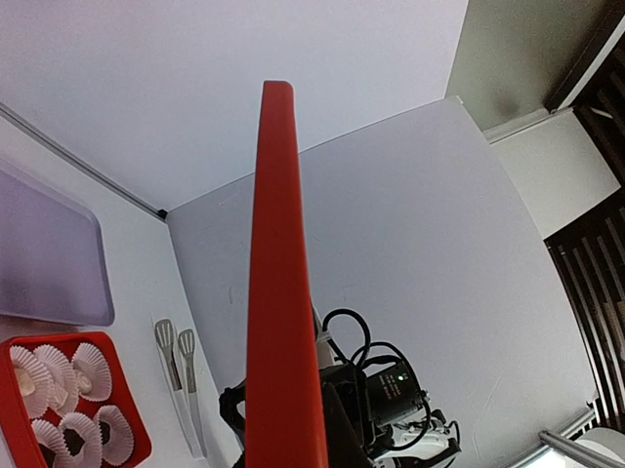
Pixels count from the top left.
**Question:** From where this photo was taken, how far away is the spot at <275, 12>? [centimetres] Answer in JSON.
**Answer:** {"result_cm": 48.3}

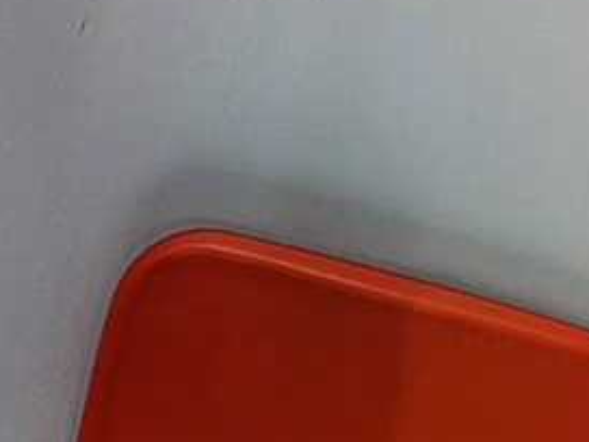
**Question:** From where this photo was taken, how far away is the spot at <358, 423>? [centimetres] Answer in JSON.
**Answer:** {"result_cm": 18.4}

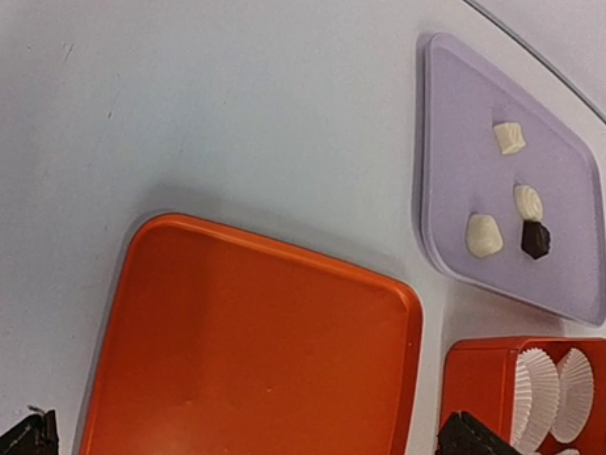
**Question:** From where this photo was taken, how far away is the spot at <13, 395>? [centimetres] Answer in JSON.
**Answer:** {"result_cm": 16.5}

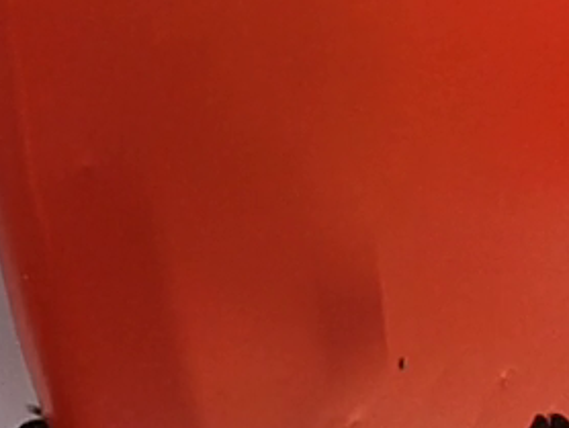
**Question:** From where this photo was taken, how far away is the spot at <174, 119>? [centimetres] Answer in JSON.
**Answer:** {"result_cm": 8.2}

